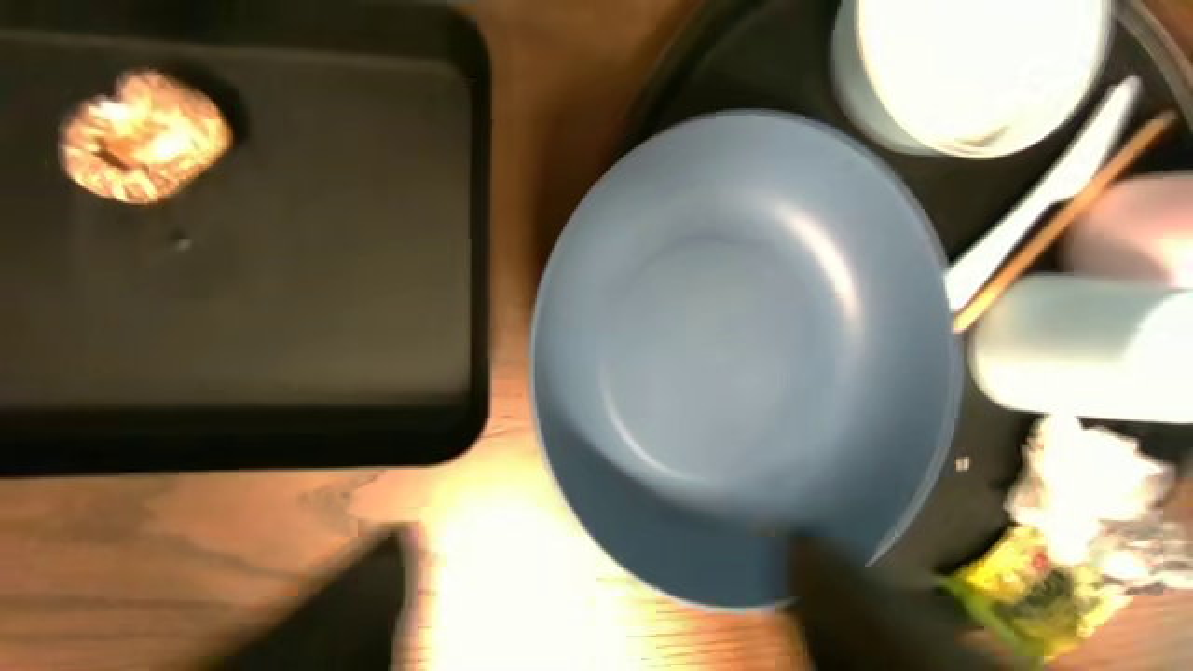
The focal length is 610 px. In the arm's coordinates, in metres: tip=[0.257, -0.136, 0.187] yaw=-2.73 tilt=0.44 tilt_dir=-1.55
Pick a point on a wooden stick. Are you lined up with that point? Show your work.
Wooden stick: at (1158, 127)
Where the gripper would land: (534, 410)
Gap right in the image ≈ 0.341 m
Gap up in the image ≈ 0.139 m
Image right, in the arm's axes = (cos(yaw), sin(yaw)) = (cos(-2.73), sin(-2.73)) = (-0.916, -0.400)
Image up, in the arm's axes = (-sin(yaw), cos(yaw)) = (0.400, -0.916)
Move = gap right * image right + gap up * image up = 0.341 * (-0.916, -0.400) + 0.139 * (0.400, -0.916) = (-0.257, -0.264) m
Target = tip + move = (0.257, -0.136) + (-0.257, -0.264) = (0.000, -0.400) m
Length of the move = sqrt((-0.257)^2 + (-0.264)^2) = 0.368 m
Lined up (within 0.02 m)? 0.368 >= 0.02, so no
